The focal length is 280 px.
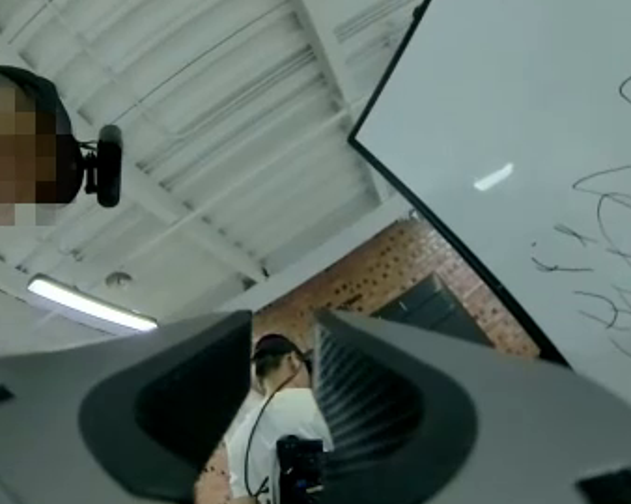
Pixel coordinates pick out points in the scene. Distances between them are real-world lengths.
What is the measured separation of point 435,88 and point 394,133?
123mm

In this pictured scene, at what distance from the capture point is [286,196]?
8.066 ft

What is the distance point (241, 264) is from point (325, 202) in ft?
3.337

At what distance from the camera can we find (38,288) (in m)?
1.496

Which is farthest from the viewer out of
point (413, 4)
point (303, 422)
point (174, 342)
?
point (413, 4)

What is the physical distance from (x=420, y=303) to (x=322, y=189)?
1398mm

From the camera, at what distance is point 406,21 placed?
1.585m

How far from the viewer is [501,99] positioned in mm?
372

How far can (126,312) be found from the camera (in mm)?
2127

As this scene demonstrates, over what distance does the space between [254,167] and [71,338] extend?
2.809 meters

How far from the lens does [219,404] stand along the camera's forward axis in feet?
0.318

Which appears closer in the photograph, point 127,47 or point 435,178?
point 435,178

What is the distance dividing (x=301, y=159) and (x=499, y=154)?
1.942 m

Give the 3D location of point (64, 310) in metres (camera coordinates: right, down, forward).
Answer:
(-2.274, 0.710, 2.109)

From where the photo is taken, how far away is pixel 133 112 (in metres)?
1.323

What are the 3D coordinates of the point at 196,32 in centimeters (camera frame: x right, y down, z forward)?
(-64.2, -116.7, 112.4)

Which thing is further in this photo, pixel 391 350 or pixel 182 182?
pixel 182 182

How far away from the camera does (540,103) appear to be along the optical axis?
0.328 meters

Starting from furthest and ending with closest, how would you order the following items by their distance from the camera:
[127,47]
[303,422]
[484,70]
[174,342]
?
[127,47] > [303,422] > [484,70] > [174,342]

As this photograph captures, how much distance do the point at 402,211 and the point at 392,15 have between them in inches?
69.49

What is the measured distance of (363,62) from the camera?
1.718 metres

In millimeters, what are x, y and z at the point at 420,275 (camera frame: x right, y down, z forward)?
(906, 224, 2457)

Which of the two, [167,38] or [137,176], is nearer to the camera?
[167,38]
